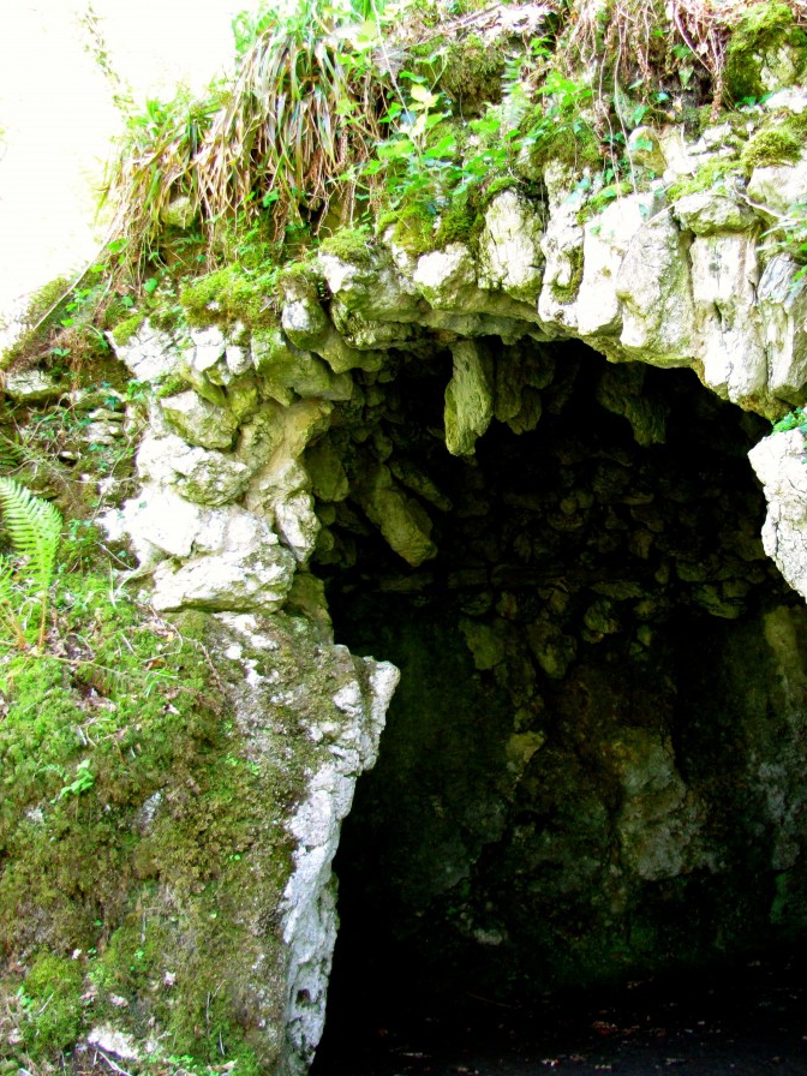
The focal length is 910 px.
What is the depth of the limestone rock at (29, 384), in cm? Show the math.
Opposite edges: (3, 387), (63, 384)
Real size ≈ 26.9 cm
Apparent size = √((63 − 3)² + (387 − 384)²) = 60 px
Distance from the camera = focal length × real size / apparent size = 910 × 26.9 / 60 = 408.0 cm
